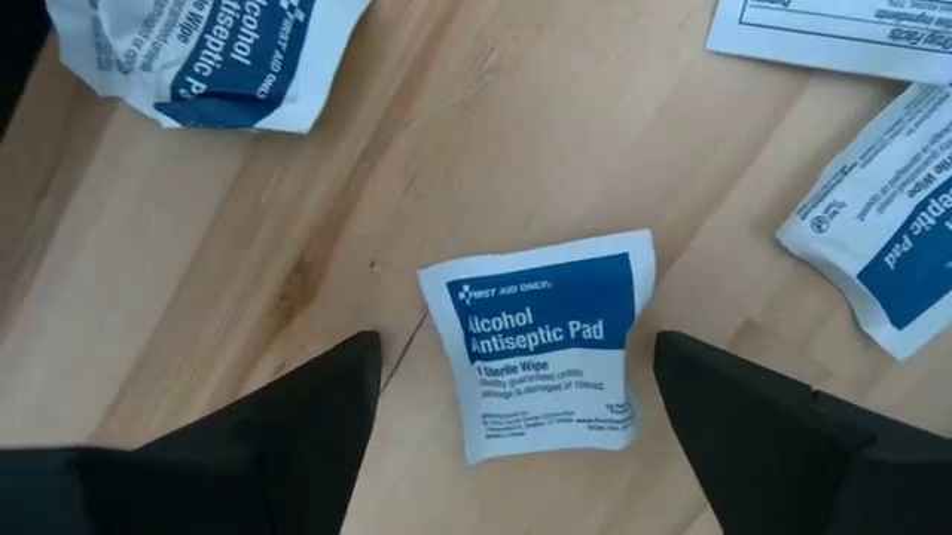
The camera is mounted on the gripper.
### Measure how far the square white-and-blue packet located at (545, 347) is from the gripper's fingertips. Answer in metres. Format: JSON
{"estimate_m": 0.006}

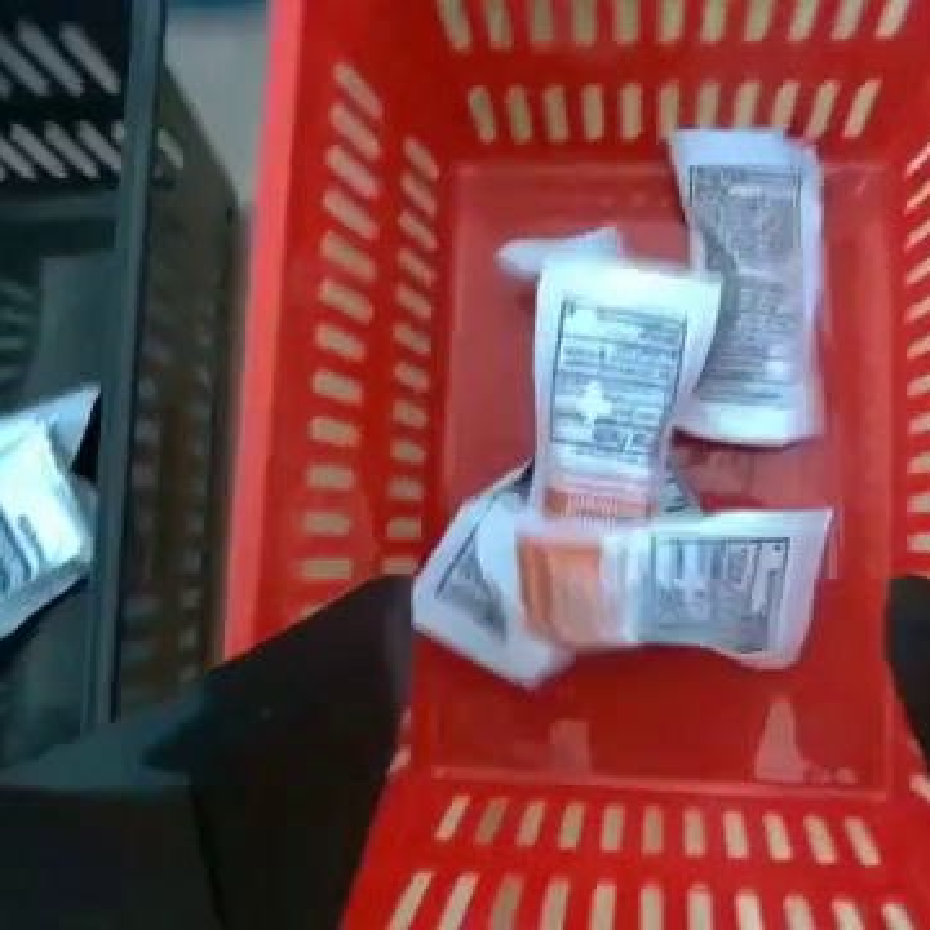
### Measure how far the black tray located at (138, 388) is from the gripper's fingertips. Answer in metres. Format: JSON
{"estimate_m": 0.081}

